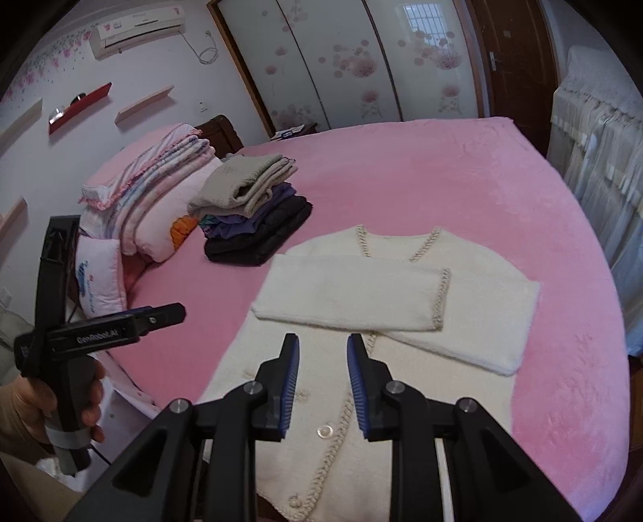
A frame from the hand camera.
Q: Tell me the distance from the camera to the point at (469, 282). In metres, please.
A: about 0.403 m
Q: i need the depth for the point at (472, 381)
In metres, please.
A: about 0.298 m
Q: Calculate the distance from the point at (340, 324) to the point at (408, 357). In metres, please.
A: about 0.137 m
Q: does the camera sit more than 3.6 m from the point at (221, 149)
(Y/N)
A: N
